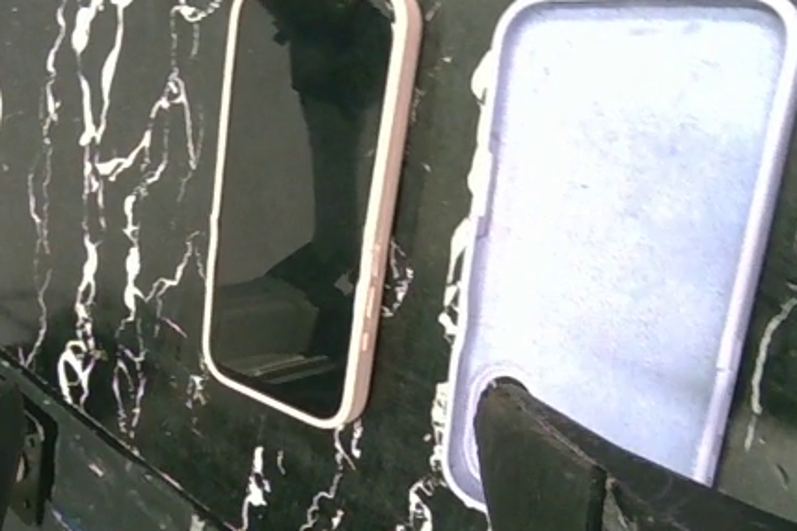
left/right shift for the lavender phone case at (639,107) - right: 0.101 m
remaining TCP advance to the lavender phone case at (639,107) - 0.091 m
